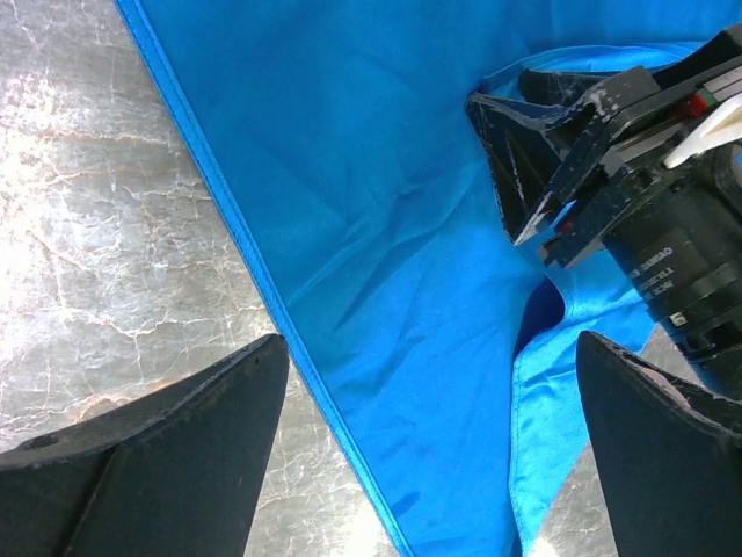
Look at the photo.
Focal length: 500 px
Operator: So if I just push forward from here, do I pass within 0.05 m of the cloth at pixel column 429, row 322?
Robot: Nope
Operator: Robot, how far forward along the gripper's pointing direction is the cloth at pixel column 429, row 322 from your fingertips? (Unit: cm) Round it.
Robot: Only counting the approach direction, the cloth at pixel column 429, row 322 is forward of the fingertip plane by 9 cm.
